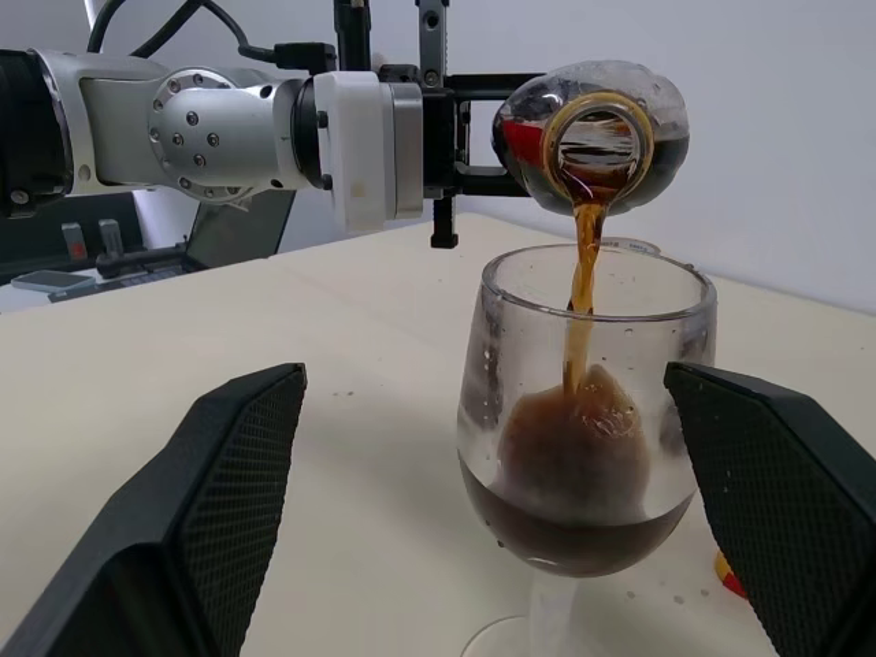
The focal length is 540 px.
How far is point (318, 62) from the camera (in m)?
0.216
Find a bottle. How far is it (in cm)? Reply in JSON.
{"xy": [591, 117], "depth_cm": 14.7}
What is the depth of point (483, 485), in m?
0.157
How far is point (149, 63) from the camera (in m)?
0.239
